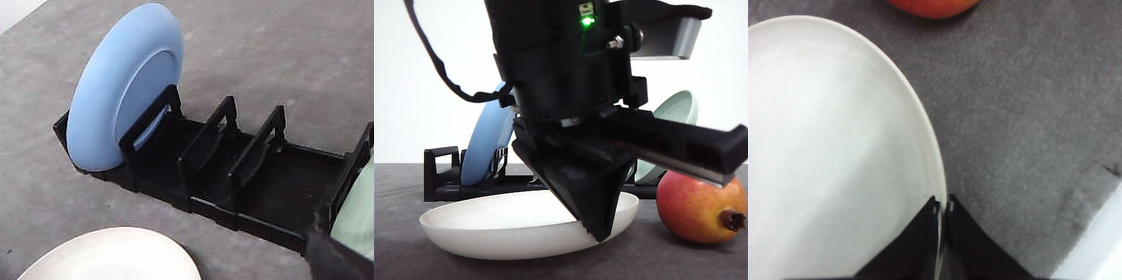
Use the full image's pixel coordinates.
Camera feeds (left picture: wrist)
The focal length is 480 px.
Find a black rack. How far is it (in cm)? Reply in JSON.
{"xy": [247, 172], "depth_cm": 47.6}
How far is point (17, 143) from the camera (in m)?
0.703
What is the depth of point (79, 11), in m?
0.980
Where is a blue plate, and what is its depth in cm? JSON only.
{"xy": [119, 86], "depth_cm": 46.6}
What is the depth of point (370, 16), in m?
0.676
